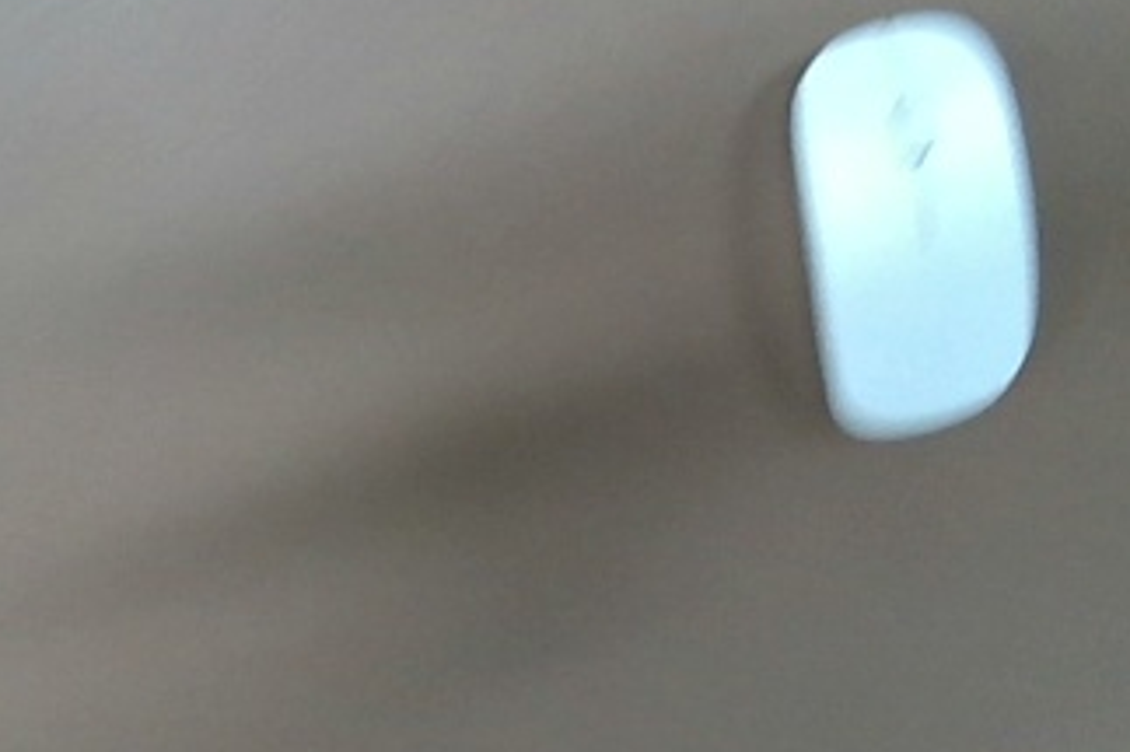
Q1. Give me the width of the mouse, please.
1: 27mm
2: 41mm
3: 63mm
4: 96mm
A1. 3

Q2. What length does the mouse have?
1: 203mm
2: 354mm
3: 67mm
4: 116mm
A2. 4

